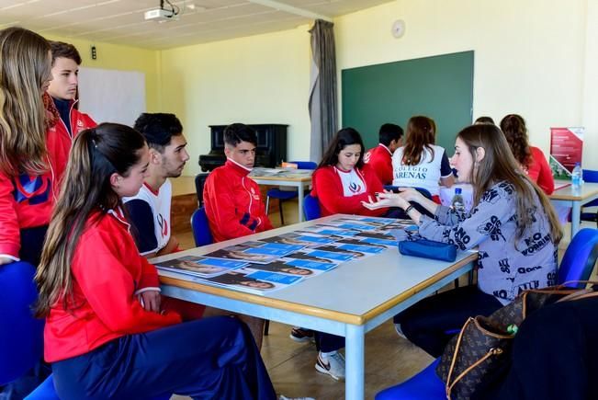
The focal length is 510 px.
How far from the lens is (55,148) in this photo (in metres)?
1.92

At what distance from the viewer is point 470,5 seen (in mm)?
5598

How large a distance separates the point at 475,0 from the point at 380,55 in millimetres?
1362

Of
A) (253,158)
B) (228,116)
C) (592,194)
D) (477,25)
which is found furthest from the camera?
(228,116)

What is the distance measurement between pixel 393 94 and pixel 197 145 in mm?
4339

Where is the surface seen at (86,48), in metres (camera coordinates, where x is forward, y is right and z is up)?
(8.71, -3.59, 2.57)

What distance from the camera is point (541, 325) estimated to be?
891mm

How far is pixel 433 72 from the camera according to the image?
6.04 meters

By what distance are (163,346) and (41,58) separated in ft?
3.51

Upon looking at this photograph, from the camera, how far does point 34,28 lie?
7.74 metres

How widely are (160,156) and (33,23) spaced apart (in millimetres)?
6692

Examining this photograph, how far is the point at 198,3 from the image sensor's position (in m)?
6.34

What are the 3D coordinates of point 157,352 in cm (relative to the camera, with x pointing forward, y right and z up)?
(130, -36, -39)

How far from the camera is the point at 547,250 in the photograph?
1721 mm

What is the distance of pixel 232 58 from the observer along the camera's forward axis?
8.62 metres

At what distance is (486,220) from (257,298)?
32.9 inches

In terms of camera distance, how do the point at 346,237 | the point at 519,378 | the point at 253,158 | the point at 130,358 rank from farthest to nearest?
1. the point at 253,158
2. the point at 346,237
3. the point at 130,358
4. the point at 519,378

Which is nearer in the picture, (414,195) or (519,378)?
(519,378)

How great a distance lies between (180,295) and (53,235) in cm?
40

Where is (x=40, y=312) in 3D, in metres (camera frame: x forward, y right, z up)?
(1.30, -0.65, -0.28)

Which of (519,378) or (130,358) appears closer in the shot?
(519,378)

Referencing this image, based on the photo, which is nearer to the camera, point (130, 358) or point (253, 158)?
point (130, 358)

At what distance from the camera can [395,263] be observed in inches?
64.6
